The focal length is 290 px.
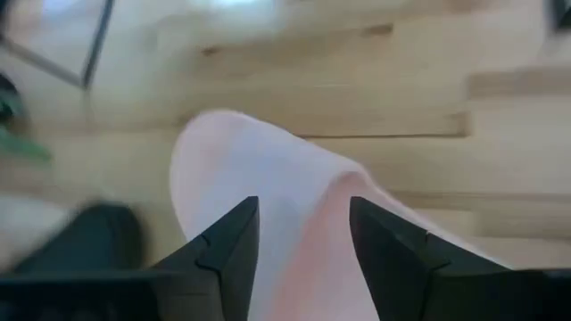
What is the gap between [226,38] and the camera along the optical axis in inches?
10.20

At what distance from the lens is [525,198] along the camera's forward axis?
6.15 inches

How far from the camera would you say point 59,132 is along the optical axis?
0.302 metres

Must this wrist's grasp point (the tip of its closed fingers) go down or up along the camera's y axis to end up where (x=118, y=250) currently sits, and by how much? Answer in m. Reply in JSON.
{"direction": "down", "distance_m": 0.046}

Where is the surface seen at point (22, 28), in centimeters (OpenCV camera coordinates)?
(-34.8, -17.6, 38.4)

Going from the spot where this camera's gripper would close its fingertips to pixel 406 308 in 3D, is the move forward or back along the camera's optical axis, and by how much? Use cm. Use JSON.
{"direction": "back", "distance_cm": 4.1}

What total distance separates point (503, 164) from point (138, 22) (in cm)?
34.8

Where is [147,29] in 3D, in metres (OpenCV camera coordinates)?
(-0.142, -0.136, 0.299)

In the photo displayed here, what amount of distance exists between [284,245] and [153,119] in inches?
7.47

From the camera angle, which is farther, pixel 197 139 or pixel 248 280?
pixel 197 139

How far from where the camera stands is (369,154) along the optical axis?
7.50 inches

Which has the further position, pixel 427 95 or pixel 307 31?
pixel 307 31

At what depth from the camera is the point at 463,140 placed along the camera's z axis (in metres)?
0.174

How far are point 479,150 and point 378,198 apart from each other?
0.215 ft

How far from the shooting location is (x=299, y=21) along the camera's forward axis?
238mm

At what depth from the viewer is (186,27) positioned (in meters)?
0.280

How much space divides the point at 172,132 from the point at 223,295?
21.4 centimetres

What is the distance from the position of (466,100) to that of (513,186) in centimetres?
5.8

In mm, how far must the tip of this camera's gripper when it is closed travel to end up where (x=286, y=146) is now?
54

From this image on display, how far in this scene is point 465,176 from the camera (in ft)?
0.553

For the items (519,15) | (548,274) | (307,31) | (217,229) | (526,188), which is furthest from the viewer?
(307,31)

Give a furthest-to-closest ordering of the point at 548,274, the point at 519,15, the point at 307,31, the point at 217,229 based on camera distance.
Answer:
the point at 307,31
the point at 519,15
the point at 217,229
the point at 548,274

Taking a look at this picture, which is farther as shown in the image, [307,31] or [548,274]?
[307,31]

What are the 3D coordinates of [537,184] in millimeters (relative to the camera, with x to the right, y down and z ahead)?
(138, 13, 156)

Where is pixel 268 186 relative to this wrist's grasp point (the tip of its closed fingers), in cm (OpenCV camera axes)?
(-1.8, -0.5, 4.2)

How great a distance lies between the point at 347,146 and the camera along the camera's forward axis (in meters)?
0.197
